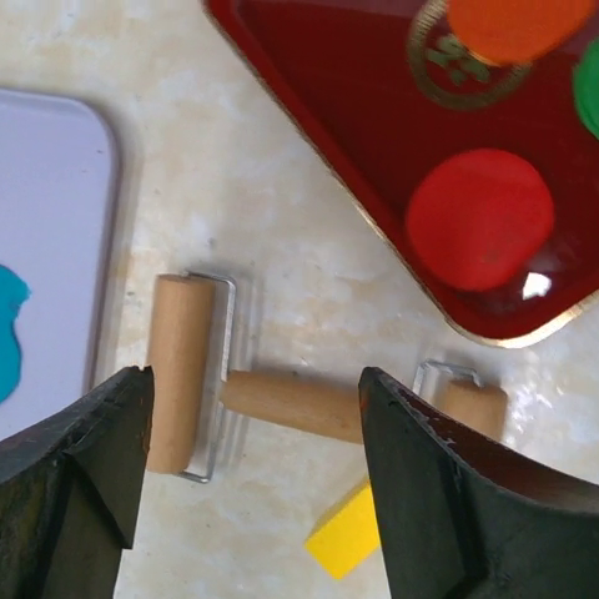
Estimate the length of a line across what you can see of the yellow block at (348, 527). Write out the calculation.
Real span ≈ 2.7 cm
Edge pixels: (333, 509), (370, 553)
Span in pixels = sqrt((370 - 333)^2 + (553 - 509)^2) = 57 px
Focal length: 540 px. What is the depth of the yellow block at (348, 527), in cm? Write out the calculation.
Depth = focal length * real span / span in pixels = 540 * 2.7 / 57 = 25.6 cm
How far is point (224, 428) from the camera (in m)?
0.306
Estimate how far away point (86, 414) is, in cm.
10.4
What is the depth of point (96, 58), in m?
0.308
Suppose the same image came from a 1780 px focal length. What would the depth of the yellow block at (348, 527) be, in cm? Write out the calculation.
Depth = focal length * real span / span in pixels = 1780 * 2.7 / 57 = 84.3 cm
